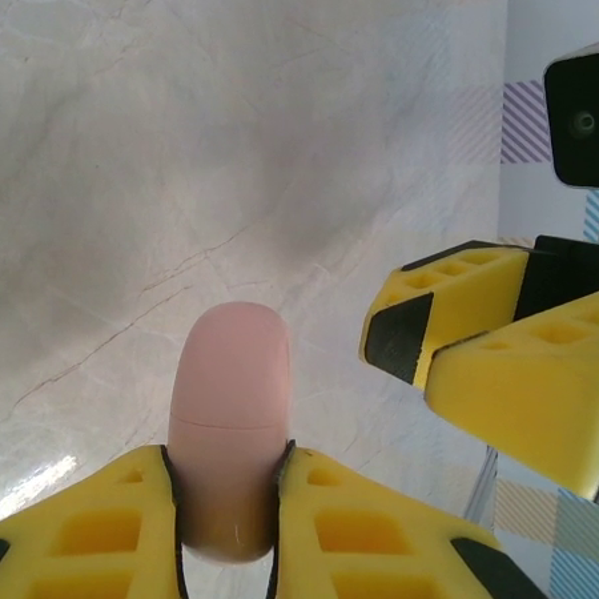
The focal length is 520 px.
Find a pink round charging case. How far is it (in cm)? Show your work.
Position in the image: (230, 403)
Opposite edges: (217, 560), (240, 302)
Span in the image = sqrt((240 - 217)^2 + (560 - 302)^2) = 259 px
Actual span ≈ 4.3 cm
Distance = focal length * actual span / span in the image = 520 * 4.3 / 259 = 8.6 cm
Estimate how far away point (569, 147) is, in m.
0.164
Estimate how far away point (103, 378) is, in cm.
14.1
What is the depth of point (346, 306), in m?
0.264
